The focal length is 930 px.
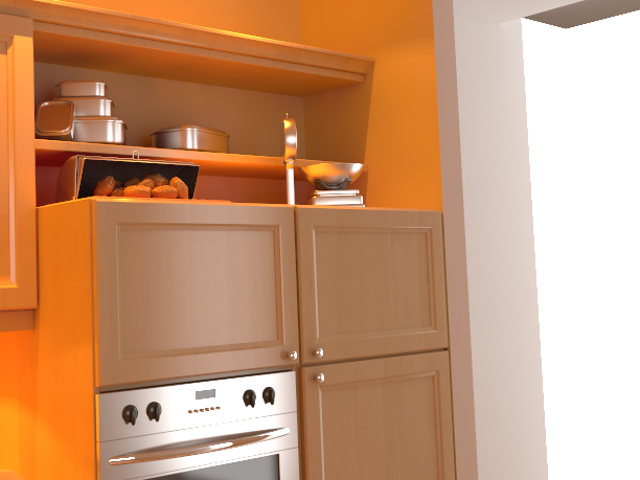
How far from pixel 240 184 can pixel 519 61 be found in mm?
1750

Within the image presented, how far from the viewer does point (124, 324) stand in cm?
206

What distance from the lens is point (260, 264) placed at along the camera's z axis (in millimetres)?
2344

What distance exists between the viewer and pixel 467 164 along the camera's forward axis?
12.9 ft

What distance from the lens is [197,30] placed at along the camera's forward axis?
8.37 ft

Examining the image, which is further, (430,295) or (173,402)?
(430,295)

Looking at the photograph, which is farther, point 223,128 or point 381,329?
point 223,128

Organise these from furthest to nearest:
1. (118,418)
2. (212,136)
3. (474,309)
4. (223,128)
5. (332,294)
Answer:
(474,309)
(223,128)
(212,136)
(332,294)
(118,418)

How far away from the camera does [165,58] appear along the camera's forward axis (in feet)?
8.56

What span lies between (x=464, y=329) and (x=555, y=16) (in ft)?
7.09

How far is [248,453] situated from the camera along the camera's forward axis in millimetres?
2275

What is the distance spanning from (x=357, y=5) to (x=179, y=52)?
0.79 m

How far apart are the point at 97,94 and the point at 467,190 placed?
188 cm

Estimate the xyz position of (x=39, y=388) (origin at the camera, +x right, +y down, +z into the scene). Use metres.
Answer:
(-0.67, 0.36, 2.19)

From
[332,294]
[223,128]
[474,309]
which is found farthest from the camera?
[474,309]

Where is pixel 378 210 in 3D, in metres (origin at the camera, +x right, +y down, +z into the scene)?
(0.16, -0.08, 2.64)

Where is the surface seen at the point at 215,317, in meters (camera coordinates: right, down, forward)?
(-0.25, 0.19, 2.24)

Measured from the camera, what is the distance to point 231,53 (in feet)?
8.82

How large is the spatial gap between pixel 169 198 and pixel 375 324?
71cm

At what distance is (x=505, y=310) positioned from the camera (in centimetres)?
404

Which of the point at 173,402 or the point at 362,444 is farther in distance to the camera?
the point at 362,444

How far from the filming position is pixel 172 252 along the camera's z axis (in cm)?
216

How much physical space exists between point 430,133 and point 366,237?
1.52 ft
